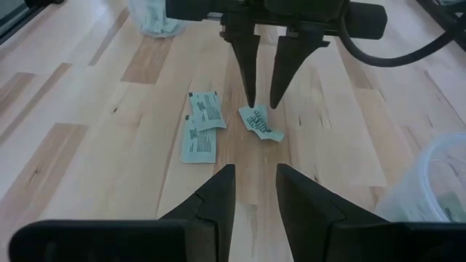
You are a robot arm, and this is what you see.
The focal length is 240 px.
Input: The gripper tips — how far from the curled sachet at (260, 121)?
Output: 0.166 m
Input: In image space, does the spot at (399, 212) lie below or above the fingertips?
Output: below
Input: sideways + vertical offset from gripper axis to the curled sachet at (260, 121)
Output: right by 0.019 m, down by 0.028 m
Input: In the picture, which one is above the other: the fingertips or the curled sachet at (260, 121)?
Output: the curled sachet at (260, 121)
